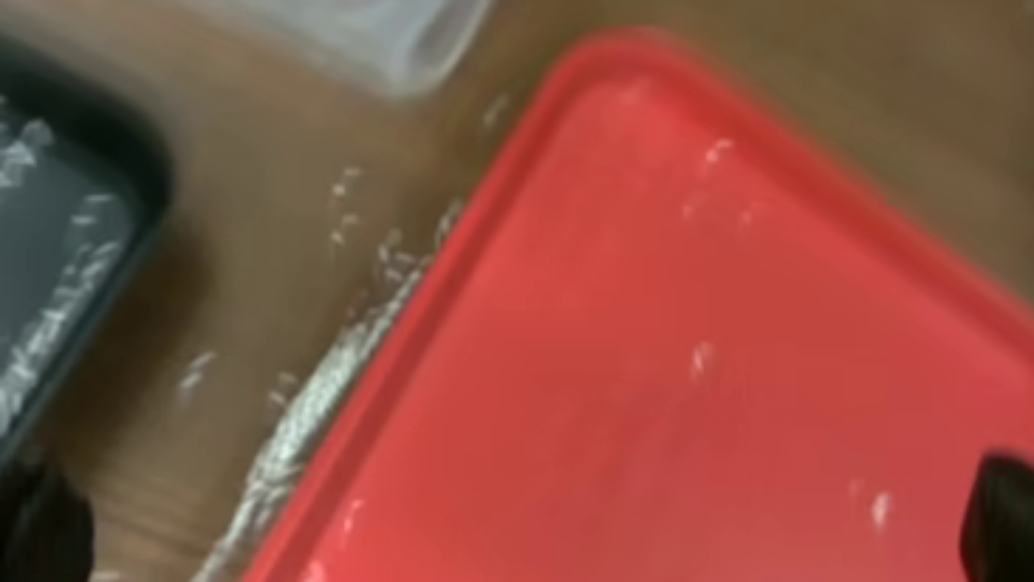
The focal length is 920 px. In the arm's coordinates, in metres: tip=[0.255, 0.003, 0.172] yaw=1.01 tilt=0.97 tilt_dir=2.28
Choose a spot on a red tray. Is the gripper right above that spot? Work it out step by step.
Red tray: pixel (704, 374)
Where the gripper would land: (248, 564)
Gap right in the picture ≈ 0.151 m
Gap up in the picture ≈ 0.069 m
Picture right, in the arm's axes = (cos(yaw), sin(yaw)) = (cos(1.01), sin(1.01)) = (0.532, 0.847)
Picture up, in the arm's axes = (-sin(yaw), cos(yaw)) = (-0.847, 0.532)
Move = gap right × picture right + gap up × picture up = 0.151 × (0.532, 0.847) + 0.069 × (-0.847, 0.532) = (0.022, 0.165) m
New position = tip + move = (0.255, 0.003) + (0.022, 0.165) = (0.277, 0.168) m
Distance to move = √(0.022² + 0.165²) = 0.166 m
Lined up (within 0.02 m)? 0.166 ≥ 0.02, so no
